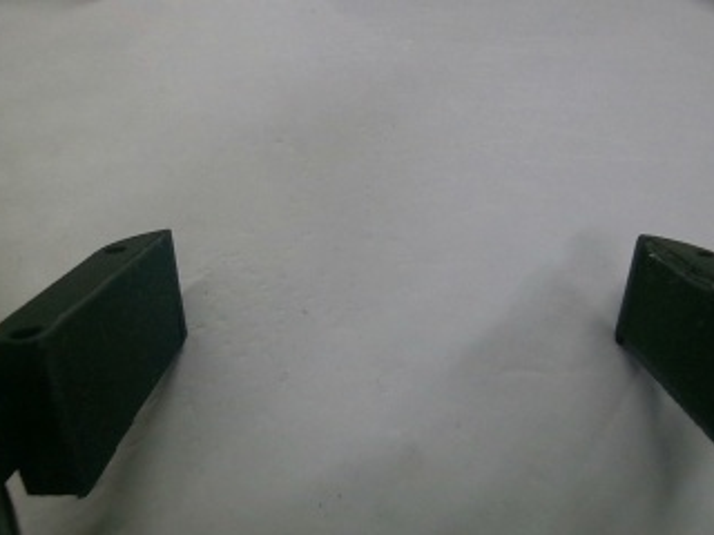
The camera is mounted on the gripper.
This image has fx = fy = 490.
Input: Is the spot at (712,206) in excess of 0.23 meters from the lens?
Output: No.
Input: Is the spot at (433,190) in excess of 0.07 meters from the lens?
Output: Yes.
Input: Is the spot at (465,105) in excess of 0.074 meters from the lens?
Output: Yes.
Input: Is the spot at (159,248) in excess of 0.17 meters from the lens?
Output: No.
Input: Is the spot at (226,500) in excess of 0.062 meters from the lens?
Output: Yes.
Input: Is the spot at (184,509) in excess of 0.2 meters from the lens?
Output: No.
